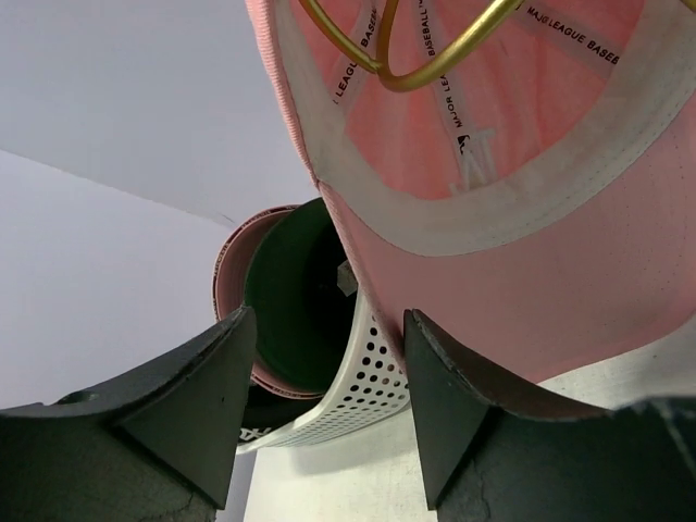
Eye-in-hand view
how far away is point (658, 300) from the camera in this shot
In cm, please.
Roughly 20 centimetres.
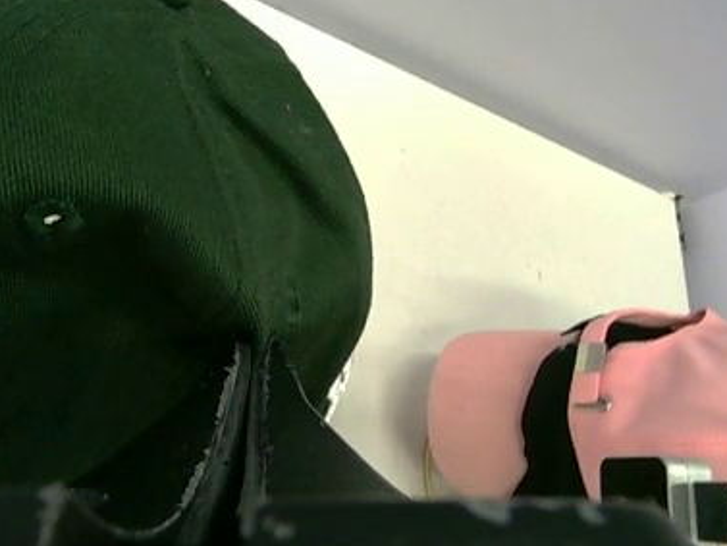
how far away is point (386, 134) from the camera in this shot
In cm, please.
Roughly 72 centimetres.
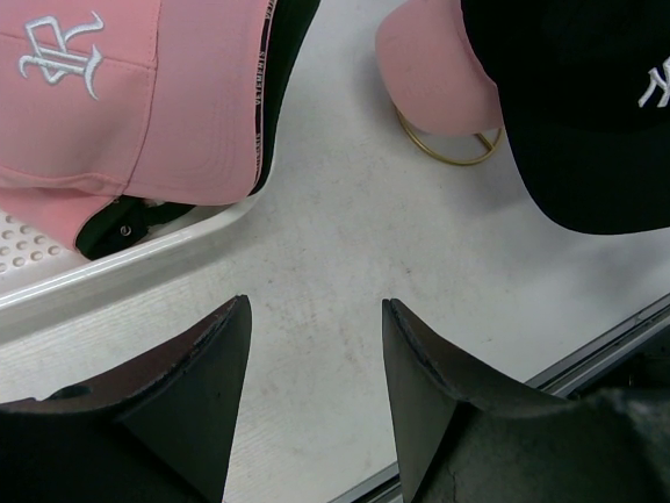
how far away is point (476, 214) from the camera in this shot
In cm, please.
Roughly 49 centimetres.
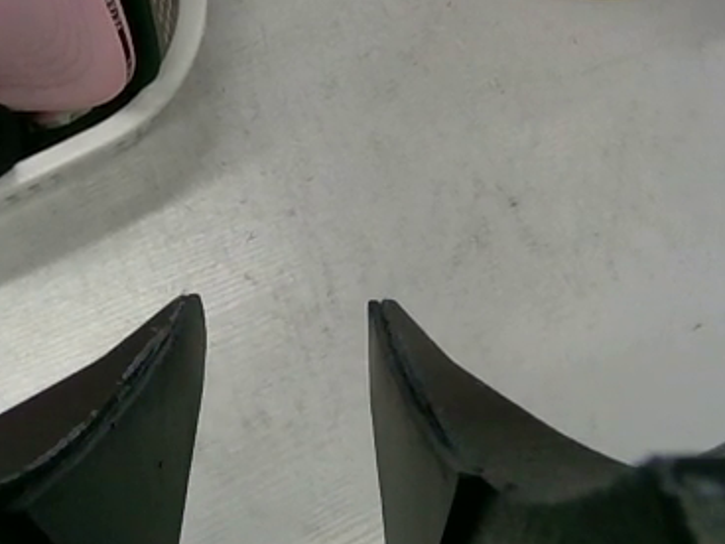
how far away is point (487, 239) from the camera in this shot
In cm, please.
Roughly 40 centimetres.
